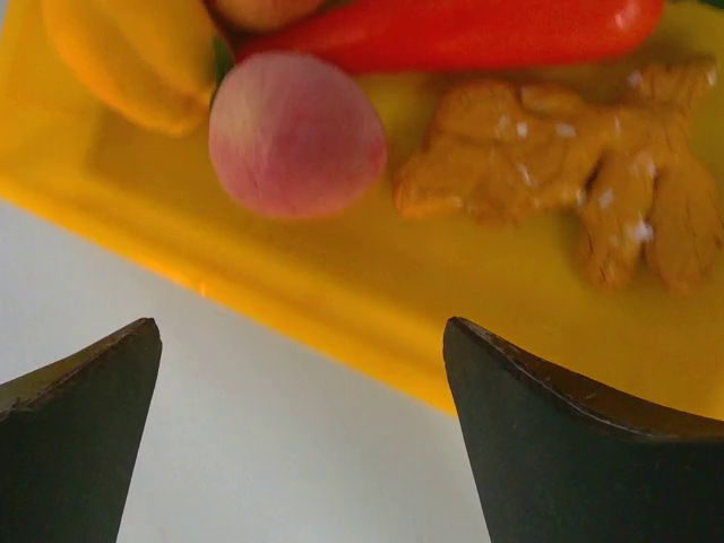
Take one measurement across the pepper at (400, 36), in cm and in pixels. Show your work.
Physical size ≈ 15.7 cm
Opposite edges: (259, 36), (648, 36)
Size in pixels = 648 − 259 = 389 px
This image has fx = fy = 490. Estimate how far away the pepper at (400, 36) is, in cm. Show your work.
Distance = focal length × physical size / size in pixels = 490 × 15.7 / 389 = 19.8 cm
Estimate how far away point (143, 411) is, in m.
0.136
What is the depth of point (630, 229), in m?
0.192
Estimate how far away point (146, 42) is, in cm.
20.7
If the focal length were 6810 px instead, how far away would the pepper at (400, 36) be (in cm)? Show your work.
Distance = focal length × physical size / size in pixels = 6810 × 15.7 / 389 = 274.9 cm
